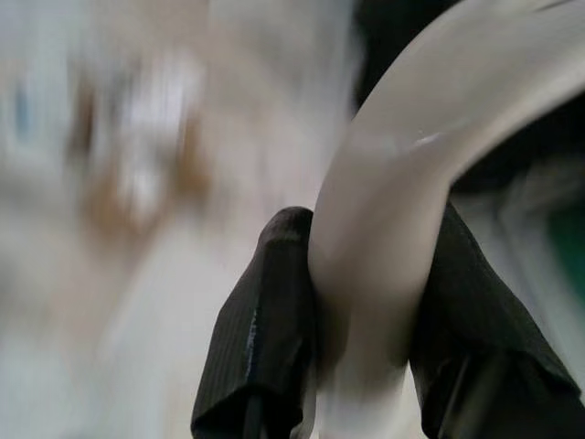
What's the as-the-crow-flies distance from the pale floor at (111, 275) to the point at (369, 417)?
801 millimeters

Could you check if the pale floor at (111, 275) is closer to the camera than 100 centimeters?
yes

